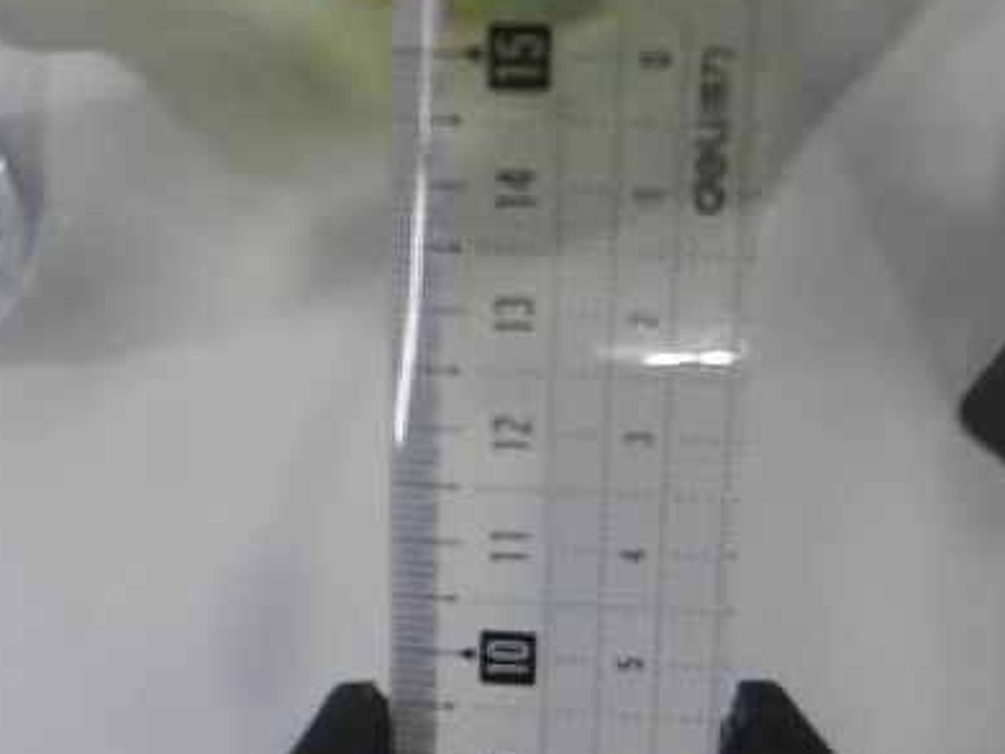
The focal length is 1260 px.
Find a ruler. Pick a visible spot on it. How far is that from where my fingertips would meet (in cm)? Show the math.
Where the fingertips would meet: pixel (550, 718), depth ~ 12.1 cm
Ruler: pixel (575, 129), depth ~ 10.8 cm
Ahead = object depth - fingertip depth = 10.8 - 12.1 = -1.3 cm
Right of the fingertips ~ 0.2 cm
Down from the fingertips ~ -5.3 cm
Straight-line distance = sqrt(ahead**2 + right**2 + down**2) = sqrt((-1.3)**2 + 0.2**2 + (-5.3)**2) = 5.5 cm
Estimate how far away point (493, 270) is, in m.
0.110
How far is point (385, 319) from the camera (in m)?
0.293
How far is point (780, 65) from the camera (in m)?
0.302
